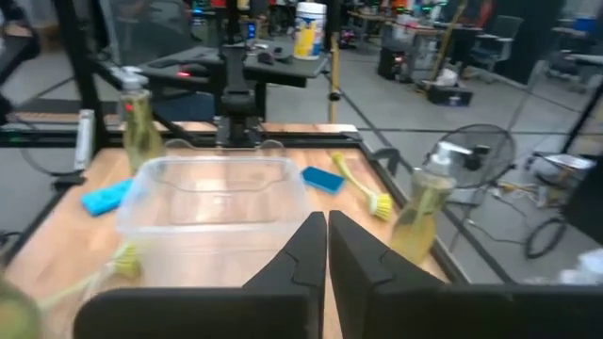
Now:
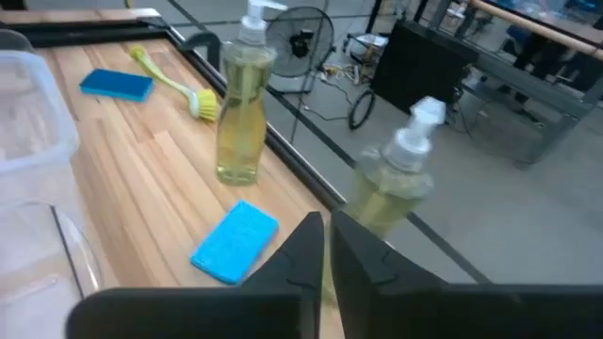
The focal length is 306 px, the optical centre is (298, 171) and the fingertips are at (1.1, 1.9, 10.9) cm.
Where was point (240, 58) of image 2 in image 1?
[425, 182]
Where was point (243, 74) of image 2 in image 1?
[424, 194]
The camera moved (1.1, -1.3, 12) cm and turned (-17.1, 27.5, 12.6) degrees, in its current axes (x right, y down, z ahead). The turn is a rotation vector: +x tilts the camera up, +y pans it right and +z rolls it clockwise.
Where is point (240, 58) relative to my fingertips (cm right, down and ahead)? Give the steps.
In image 1: (425, 182)
Lens distortion: small
Without the rotation = (425, 182) rotated by (17.1, -27.5, -12.6) degrees = (263, 79)
Disparity in x = 263 - 240 = 23 px
Pixels from centre = 263 - 298 = -35 px
Depth = (focal length * move right - pixels from centre * move ahead) / disparity = (306 * 1.1 - (-35) * 12) / 23 = (336.6 - (-420)) / 23 = 756.6 / 23 = 32.9 cm
Right of the camera = (x - centre x) * depth / focal length = (240 - 298) * 32.9 / 306 = -6.2 cm
Down from the camera = (y - centre y) * depth / focal length = (58 - 171) * 32.9 / 306 = -12.1 cm
From the fingertips = (right, down, depth) - fingertips = (-6.2, -12.1, 32.9) - (1.1, 1.9, 10.9) = (-7.3, -14.0, 22.0) cm
Between the fingers? no
